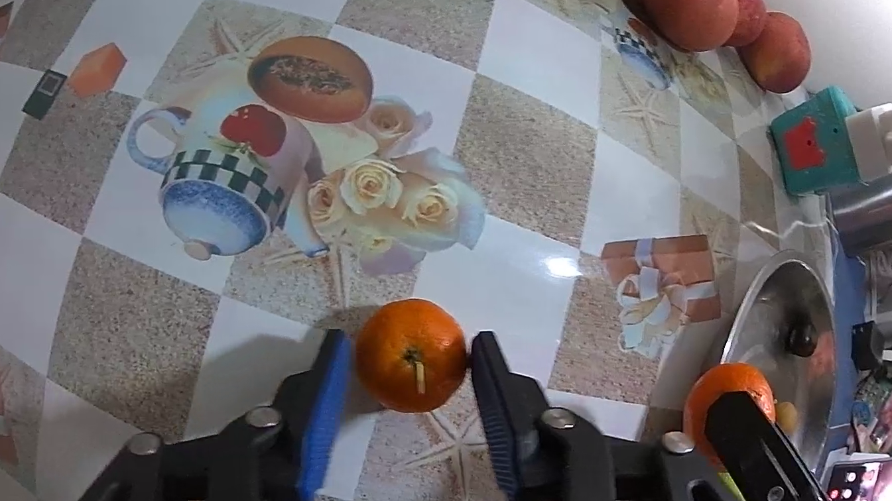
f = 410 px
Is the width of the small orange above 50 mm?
nope

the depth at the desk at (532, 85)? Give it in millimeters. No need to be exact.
Approximately 175 mm.

